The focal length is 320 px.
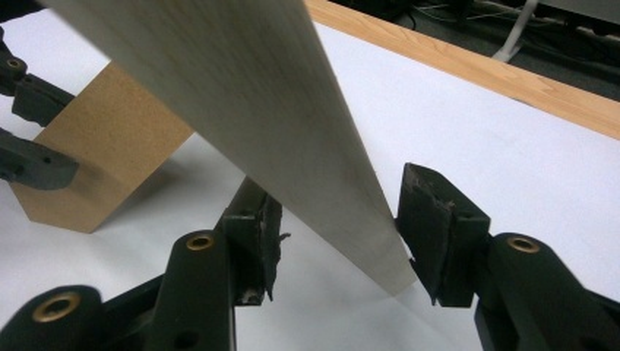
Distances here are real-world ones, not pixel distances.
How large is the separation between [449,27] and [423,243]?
1853 mm

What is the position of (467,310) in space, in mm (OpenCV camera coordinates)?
(90, 78, 181)

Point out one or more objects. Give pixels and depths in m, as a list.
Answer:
- brown leg (110, 154): 0.169 m

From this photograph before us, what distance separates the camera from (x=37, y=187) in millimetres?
147

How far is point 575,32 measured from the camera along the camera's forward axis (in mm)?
1543

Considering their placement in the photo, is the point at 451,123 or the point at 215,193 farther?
the point at 451,123

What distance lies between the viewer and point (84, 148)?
0.556 ft

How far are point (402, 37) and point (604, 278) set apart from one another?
1.095 ft

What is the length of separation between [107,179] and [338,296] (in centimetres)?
14.8

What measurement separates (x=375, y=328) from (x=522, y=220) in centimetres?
13.1

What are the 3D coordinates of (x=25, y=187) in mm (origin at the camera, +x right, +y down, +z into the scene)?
(-178, 8, 198)

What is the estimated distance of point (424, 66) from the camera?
1.105 feet

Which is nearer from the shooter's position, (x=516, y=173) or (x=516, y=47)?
(x=516, y=173)

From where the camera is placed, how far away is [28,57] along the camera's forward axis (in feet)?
1.14

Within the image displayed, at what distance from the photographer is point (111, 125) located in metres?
0.16

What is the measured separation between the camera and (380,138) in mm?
269

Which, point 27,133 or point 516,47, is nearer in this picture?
point 27,133

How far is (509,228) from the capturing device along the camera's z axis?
214 mm
